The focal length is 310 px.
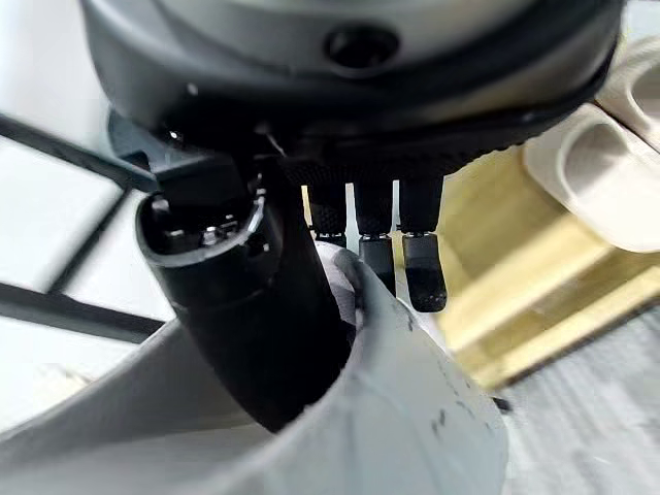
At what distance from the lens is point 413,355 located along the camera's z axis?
7.7cm

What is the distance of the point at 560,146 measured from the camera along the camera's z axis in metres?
0.38

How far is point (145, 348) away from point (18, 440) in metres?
0.04

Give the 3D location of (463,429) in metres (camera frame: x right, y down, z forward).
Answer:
(0.036, 0.047, 0.084)

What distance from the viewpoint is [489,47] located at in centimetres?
4.2

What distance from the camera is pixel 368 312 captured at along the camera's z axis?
78 millimetres

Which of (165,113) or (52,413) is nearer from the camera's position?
(165,113)

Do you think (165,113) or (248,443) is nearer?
(165,113)

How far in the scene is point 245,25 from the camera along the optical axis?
1.65 inches

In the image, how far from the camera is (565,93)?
50 mm

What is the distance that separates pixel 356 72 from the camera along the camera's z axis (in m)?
0.04

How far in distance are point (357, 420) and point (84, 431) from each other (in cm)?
7.8

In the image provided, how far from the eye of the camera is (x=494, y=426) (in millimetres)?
102

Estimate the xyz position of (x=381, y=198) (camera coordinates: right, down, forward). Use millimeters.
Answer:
(22, -25, 134)

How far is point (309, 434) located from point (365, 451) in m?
0.01

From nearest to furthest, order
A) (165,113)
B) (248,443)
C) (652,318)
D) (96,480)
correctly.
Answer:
1. (165,113)
2. (96,480)
3. (248,443)
4. (652,318)

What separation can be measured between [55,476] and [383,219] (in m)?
0.13

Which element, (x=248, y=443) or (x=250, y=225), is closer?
(x=250, y=225)

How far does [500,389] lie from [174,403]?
723mm

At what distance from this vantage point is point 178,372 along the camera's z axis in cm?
10.2

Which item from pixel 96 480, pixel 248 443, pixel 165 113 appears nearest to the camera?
pixel 165 113

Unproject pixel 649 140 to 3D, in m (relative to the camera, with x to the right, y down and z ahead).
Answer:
(0.339, -0.123, 0.325)
